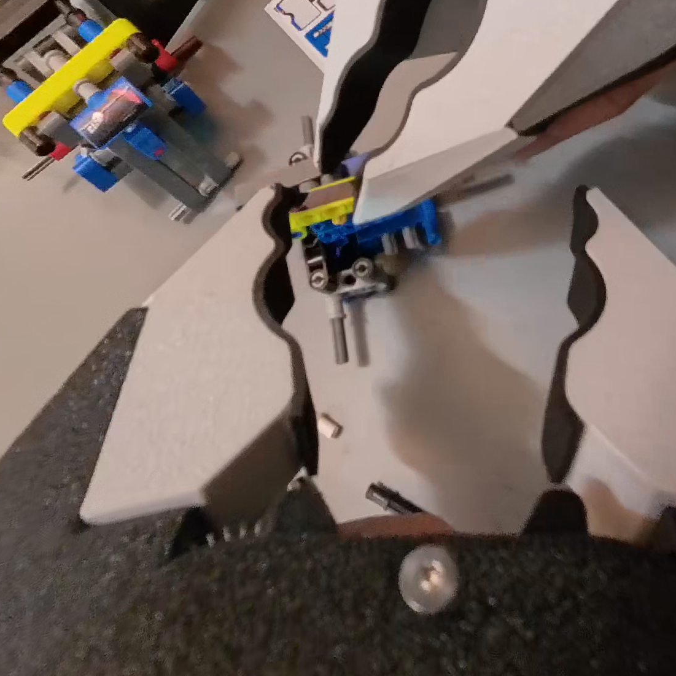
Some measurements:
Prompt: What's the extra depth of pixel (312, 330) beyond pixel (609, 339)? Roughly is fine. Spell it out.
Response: Twelve centimetres

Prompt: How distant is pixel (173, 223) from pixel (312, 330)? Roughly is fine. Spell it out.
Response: Nine centimetres

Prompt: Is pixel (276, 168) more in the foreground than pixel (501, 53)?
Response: Nope

